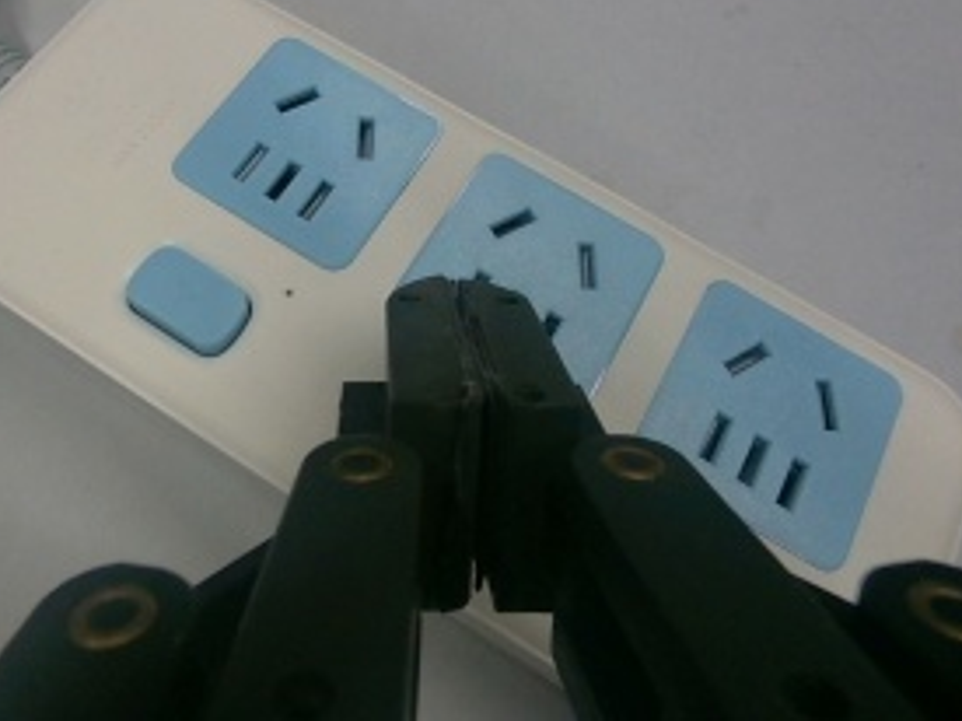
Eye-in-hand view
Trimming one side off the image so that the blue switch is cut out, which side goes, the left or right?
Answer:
Left
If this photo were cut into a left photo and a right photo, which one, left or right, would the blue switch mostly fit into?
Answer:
Left
